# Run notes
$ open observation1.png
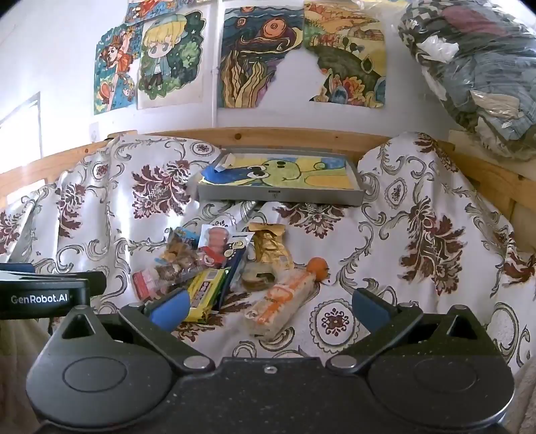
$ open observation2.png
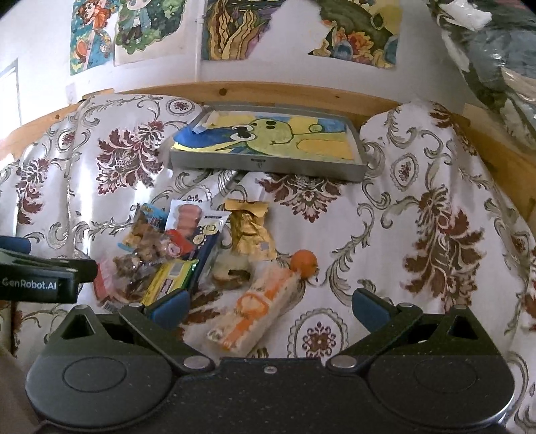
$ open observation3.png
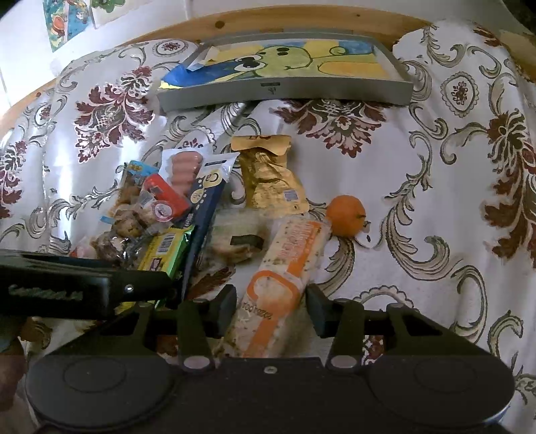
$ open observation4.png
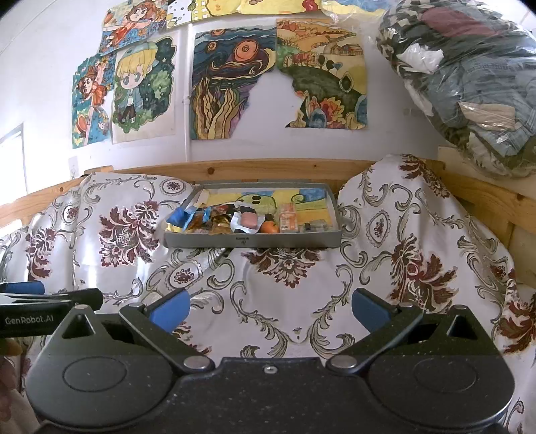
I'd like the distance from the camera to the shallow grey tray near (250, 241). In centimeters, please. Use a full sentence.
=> Relative to the camera, the shallow grey tray near (250, 241) sits at a depth of 46.1 centimetres.
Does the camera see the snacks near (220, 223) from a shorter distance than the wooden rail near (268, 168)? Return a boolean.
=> true
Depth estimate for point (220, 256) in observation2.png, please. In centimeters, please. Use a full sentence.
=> Point (220, 256) in observation2.png lies at roughly 31.5 centimetres from the camera.
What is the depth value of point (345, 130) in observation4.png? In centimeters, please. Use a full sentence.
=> The camera sees point (345, 130) in observation4.png at a depth of 66.3 centimetres.
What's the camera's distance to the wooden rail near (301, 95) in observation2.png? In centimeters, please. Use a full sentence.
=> The estimated depth of the wooden rail near (301, 95) in observation2.png from the camera is 54.4 centimetres.
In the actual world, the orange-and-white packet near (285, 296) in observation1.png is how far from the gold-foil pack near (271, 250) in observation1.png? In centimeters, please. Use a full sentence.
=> In the real scene, the orange-and-white packet near (285, 296) in observation1.png and the gold-foil pack near (271, 250) in observation1.png are separated by 13.9 centimetres, point to point.
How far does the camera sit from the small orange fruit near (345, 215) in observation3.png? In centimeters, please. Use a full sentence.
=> Seen from the camera, the small orange fruit near (345, 215) in observation3.png lies at a depth of 20.2 centimetres.
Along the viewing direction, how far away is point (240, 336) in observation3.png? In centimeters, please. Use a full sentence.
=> The range from the camera to point (240, 336) in observation3.png is 13.3 centimetres.
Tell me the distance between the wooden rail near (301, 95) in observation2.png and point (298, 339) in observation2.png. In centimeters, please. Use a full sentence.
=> distance from the wooden rail near (301, 95) in observation2.png to point (298, 339) in observation2.png is roughly 54.1 centimetres
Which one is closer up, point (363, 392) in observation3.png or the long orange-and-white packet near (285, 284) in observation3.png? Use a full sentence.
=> Of point (363, 392) in observation3.png and the long orange-and-white packet near (285, 284) in observation3.png, the camera is closer to point (363, 392) in observation3.png.
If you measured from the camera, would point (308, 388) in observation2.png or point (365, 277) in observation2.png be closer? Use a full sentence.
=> In the depth comparison of point (308, 388) in observation2.png and point (365, 277) in observation2.png, the closer one is point (308, 388) in observation2.png.
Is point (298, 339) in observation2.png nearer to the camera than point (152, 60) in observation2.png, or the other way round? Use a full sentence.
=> Measured from the camera, the closer of point (152, 60) in observation2.png and point (298, 339) in observation2.png is point (298, 339) in observation2.png.
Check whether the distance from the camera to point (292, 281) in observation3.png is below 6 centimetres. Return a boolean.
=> false
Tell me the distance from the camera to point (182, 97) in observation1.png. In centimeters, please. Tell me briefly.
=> The camera depth at point (182, 97) in observation1.png is 71.1 centimetres.
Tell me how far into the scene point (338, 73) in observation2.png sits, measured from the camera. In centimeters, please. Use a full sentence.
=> The camera sees point (338, 73) in observation2.png at a depth of 55.2 centimetres.
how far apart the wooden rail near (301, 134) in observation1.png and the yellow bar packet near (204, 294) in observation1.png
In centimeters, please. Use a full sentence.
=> Measured in 3D, the distance from the wooden rail near (301, 134) in observation1.png to the yellow bar packet near (204, 294) in observation1.png is 53.2 centimetres.
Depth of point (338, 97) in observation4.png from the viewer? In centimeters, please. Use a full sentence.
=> Point (338, 97) in observation4.png has a depth from the camera of 63.2 centimetres.
